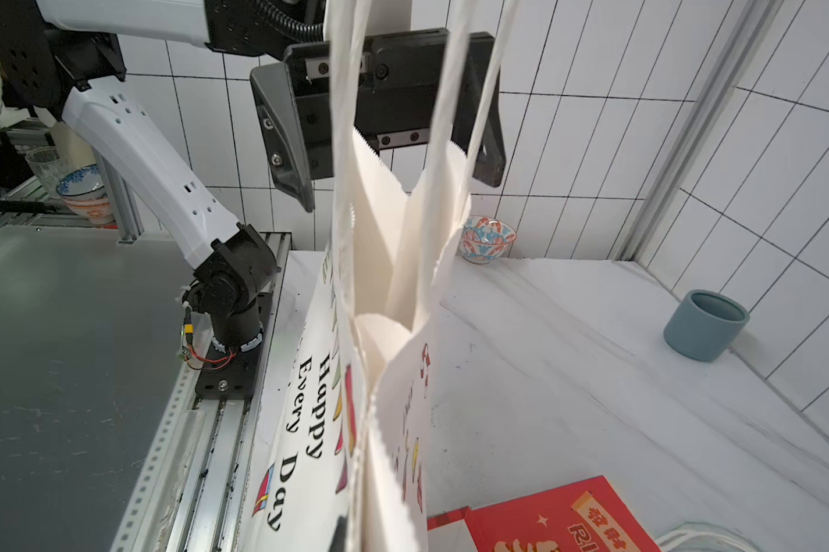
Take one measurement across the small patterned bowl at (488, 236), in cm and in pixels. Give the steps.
Physical size ≈ 8.7 cm
Edges: (481, 263), (493, 219)
Size in pixels = √((493 - 481)² + (263 - 219)²) = 46 px
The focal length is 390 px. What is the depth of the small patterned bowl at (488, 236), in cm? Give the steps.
Distance = focal length × physical size / size in pixels = 390 × 8.7 / 46 = 73.8 cm
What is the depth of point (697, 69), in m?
0.632
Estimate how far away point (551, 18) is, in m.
0.585
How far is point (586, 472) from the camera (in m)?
0.427
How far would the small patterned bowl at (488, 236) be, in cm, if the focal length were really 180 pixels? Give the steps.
Distance = focal length × physical size / size in pixels = 180 × 8.7 / 46 = 34.0 cm
